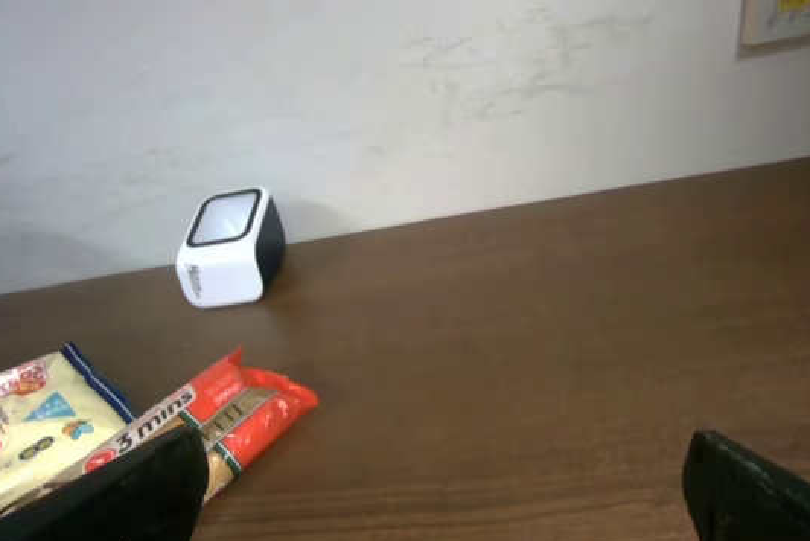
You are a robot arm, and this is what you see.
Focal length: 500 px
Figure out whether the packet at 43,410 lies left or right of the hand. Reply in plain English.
I'm going with left.

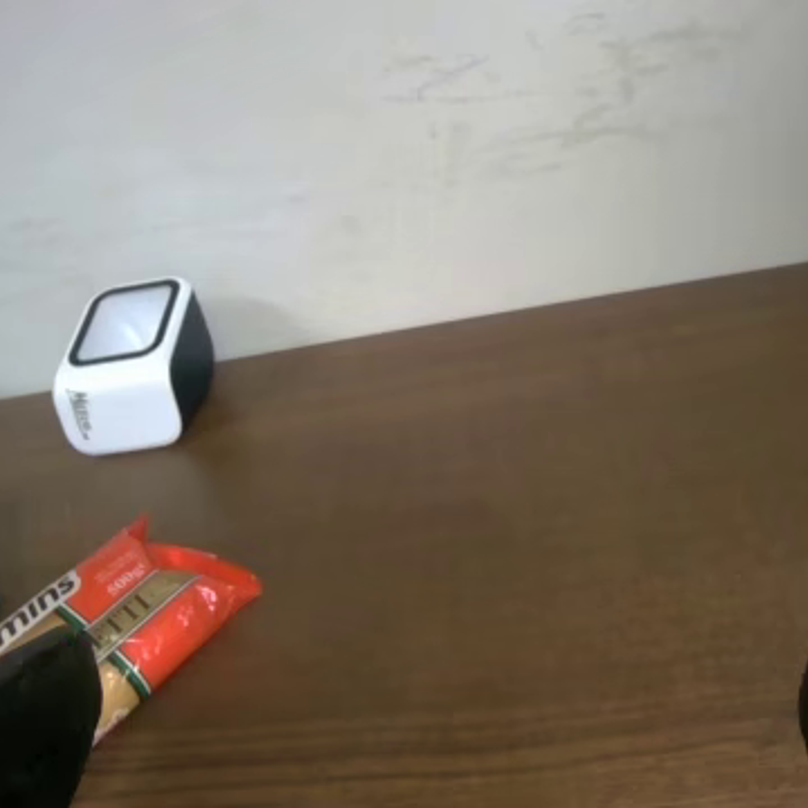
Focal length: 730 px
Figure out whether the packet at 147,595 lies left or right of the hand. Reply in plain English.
I'm going with left.

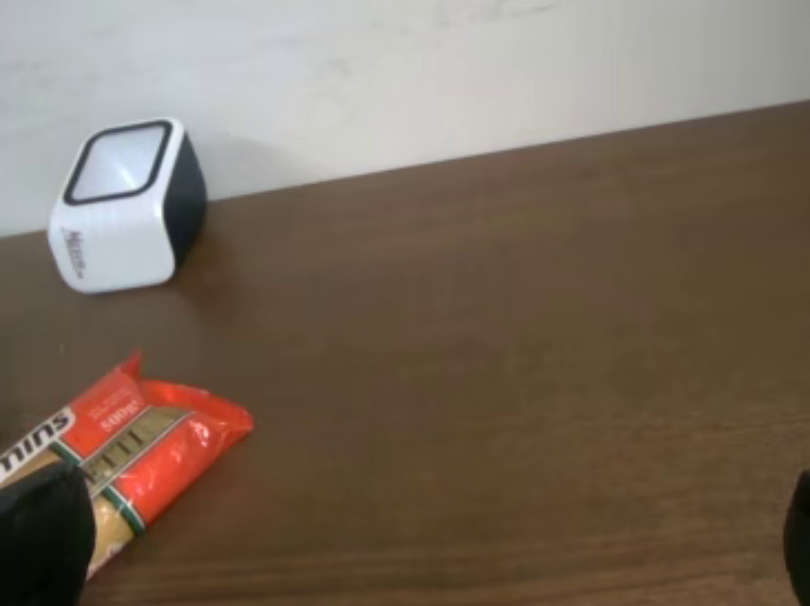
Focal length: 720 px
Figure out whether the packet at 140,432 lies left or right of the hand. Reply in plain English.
I'm going with left.

